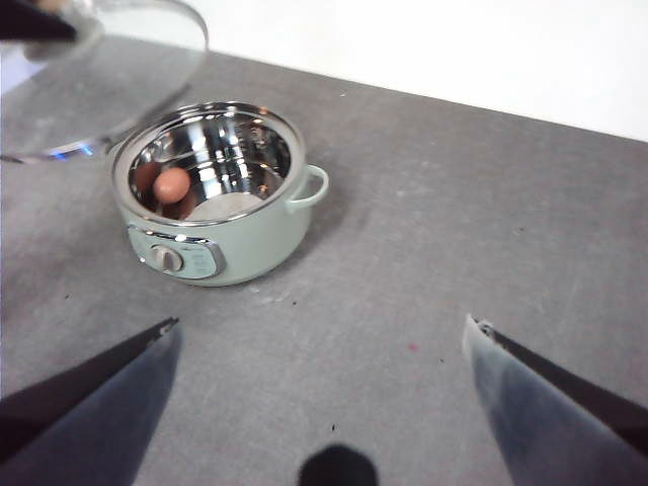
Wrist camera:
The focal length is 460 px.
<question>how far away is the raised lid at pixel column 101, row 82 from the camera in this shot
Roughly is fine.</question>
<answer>0.91 metres.</answer>
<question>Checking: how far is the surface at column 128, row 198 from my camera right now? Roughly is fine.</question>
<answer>0.53 metres.</answer>
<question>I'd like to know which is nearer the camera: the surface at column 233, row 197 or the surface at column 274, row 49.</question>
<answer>The surface at column 233, row 197.</answer>
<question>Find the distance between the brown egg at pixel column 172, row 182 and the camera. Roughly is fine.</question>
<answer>0.60 metres.</answer>
